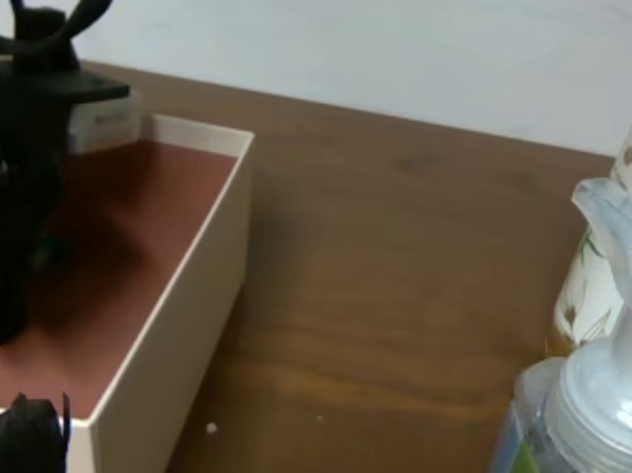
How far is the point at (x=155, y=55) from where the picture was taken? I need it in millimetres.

Approx. 619 mm

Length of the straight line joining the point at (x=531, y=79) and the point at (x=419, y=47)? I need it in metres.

Approx. 0.101 m

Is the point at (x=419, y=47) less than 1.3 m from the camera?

Yes

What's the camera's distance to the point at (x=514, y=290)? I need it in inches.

Approx. 16.1 in

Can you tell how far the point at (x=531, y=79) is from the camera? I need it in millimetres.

Approx. 569 mm

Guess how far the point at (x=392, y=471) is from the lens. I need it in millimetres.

Approx. 295 mm

